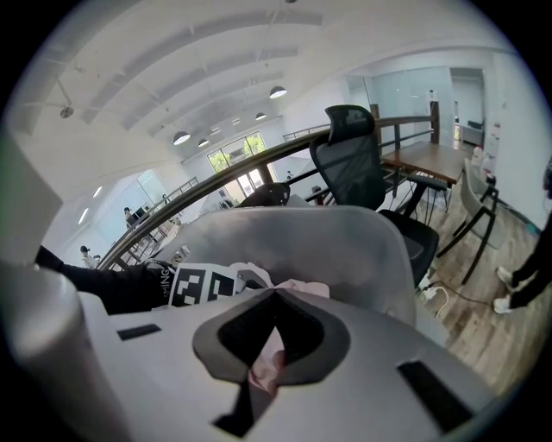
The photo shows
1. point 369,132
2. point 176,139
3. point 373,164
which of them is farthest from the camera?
point 176,139

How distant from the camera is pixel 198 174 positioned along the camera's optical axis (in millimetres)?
5612

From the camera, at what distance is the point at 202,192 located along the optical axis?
658mm

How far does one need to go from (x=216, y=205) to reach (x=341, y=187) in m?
7.08

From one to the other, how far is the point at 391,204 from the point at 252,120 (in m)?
6.42

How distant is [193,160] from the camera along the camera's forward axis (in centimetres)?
525.7

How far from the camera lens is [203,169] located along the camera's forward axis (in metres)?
5.60

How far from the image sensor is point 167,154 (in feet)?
13.51

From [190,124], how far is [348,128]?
20.098ft

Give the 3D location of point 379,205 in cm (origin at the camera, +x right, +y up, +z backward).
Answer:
(66.9, 11.6, -72.6)

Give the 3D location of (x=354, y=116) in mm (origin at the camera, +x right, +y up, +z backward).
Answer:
(366, 506, -466)

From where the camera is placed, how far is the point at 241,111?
4558 millimetres

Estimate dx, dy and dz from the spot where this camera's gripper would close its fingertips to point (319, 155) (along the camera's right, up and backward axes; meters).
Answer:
(0.195, 0.352, -0.423)

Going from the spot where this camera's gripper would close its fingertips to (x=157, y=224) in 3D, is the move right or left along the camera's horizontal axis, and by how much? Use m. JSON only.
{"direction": "left", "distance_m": 0.733}

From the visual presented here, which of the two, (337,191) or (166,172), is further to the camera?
(166,172)

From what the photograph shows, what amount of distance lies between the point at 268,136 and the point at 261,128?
0.53 m

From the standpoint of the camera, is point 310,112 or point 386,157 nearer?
point 386,157

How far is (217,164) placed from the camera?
5.71 m

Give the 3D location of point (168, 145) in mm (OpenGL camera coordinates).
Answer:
(-4609, 3271, -4062)

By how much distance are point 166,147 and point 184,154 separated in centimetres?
95.9

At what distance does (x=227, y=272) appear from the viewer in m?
0.17

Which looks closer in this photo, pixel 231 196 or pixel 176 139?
pixel 176 139

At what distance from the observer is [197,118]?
148.43 inches

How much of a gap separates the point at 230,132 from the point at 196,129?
1.54 m

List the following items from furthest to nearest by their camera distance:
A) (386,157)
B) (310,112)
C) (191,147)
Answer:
1. (191,147)
2. (310,112)
3. (386,157)

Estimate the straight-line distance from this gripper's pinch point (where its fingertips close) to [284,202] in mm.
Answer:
443
